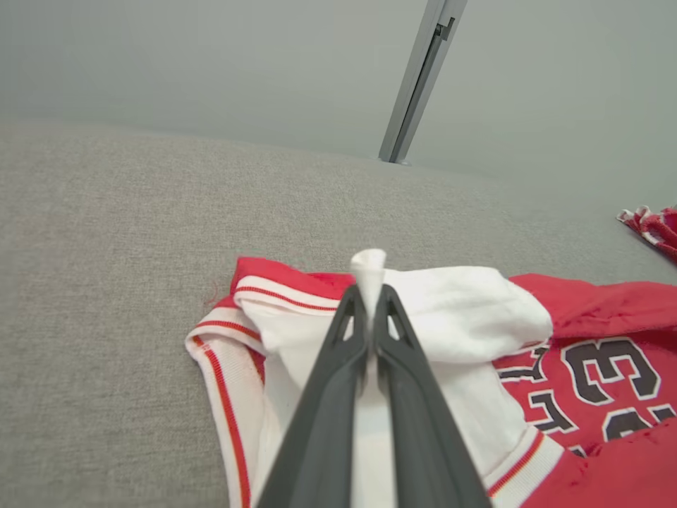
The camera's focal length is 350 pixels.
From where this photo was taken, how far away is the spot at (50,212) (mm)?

around 226 millimeters

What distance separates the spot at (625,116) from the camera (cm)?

around 72.2 centimeters

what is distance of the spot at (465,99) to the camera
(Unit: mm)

around 644 millimeters

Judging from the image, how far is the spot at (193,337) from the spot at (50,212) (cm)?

around 13.8 centimeters

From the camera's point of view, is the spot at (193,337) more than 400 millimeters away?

no

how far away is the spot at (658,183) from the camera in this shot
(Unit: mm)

around 898 millimeters

